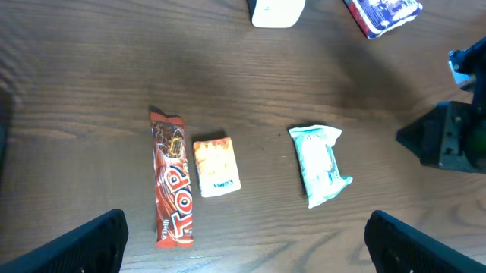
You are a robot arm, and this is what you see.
Before grasping the white barcode scanner, what lateral and vertical alignment move is needed? I need it in cm. Answer in JSON. Positive means right and up. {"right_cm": 5, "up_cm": 8}
Please report the left/right offset of the red candy bar from the gripper. I need it in cm. Answer in JSON. Count right as positive. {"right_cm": -9}
What advance is still needed to bring the fingertips level with the white barcode scanner? I need it in cm. Answer in JSON. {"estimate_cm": 40}
how far forward along the gripper's pointing direction is the red candy bar relative to the finger tips
I need it in cm. Answer in JSON. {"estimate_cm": 19}
